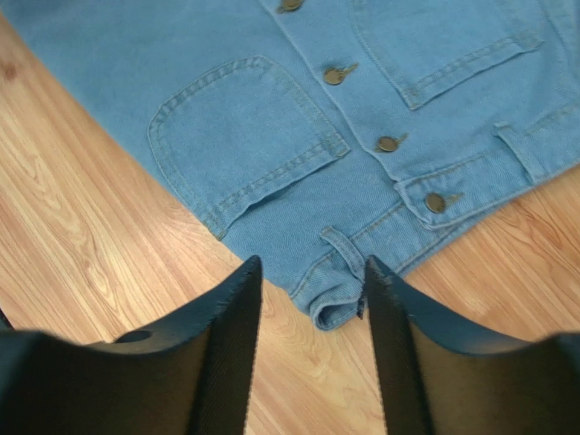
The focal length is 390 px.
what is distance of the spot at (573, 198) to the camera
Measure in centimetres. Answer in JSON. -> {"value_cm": 30}
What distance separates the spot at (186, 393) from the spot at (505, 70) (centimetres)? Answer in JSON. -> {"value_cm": 33}
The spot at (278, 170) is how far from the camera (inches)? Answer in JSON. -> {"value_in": 12}
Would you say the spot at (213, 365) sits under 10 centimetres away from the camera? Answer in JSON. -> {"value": true}
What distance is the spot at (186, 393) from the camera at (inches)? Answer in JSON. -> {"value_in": 3}
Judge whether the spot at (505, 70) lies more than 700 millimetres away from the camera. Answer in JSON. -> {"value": false}
